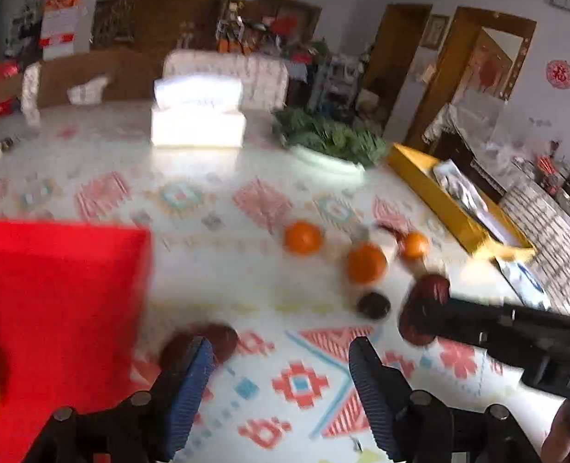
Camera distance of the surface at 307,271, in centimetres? Depth: 24 cm.
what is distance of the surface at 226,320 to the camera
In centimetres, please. Maybe 18 cm.
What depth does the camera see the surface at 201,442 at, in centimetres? The surface at 201,442 sits about 12 cm away.
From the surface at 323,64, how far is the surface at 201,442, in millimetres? I get 4161 mm.
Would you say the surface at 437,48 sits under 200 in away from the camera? yep
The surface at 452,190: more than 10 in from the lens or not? yep
